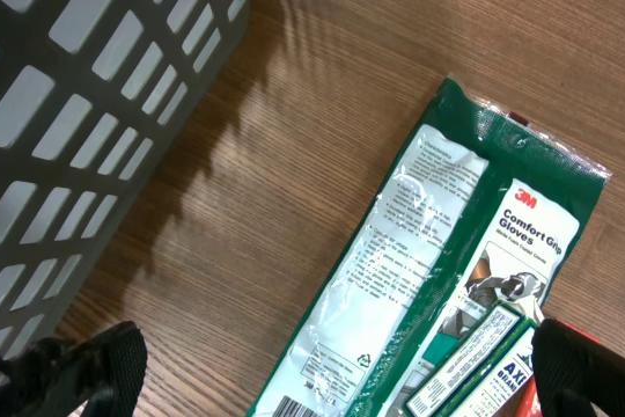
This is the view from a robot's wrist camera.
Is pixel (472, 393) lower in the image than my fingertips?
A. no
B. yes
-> B
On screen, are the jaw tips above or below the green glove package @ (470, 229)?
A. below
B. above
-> A
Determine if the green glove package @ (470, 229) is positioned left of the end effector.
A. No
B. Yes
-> A
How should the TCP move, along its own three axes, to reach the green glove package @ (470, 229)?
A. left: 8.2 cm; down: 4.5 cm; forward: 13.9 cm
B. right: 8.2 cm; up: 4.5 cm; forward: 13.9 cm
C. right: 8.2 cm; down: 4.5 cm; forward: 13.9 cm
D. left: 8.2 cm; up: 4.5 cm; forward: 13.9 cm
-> C
